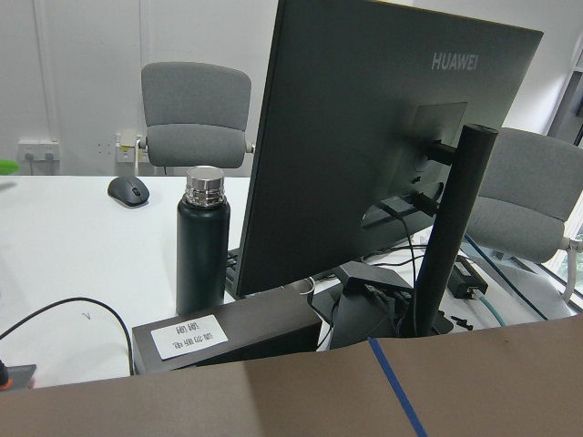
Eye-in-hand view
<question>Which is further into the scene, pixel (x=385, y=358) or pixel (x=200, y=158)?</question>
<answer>pixel (x=200, y=158)</answer>
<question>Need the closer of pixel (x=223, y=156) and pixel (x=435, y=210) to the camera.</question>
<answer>pixel (x=435, y=210)</answer>
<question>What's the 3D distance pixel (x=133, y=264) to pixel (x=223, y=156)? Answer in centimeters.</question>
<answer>approximately 113.2 centimeters</answer>
